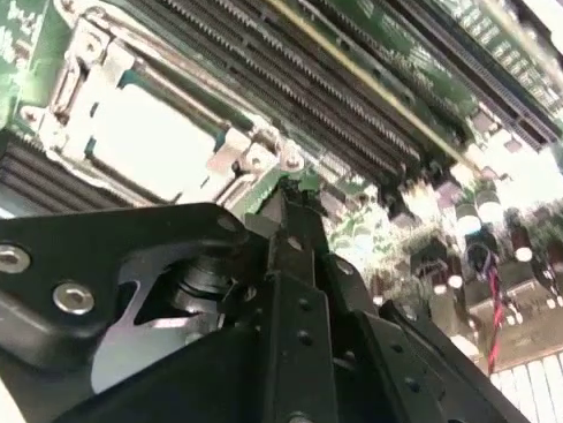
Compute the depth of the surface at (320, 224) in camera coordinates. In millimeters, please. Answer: approximately 142 millimeters
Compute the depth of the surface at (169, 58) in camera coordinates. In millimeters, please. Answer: approximately 155 millimeters
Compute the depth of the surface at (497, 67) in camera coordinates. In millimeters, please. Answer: approximately 140 millimeters
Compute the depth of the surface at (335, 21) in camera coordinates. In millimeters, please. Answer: approximately 140 millimeters
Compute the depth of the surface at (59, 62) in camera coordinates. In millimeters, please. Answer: approximately 166 millimeters
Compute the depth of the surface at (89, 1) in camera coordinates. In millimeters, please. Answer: approximately 148 millimeters
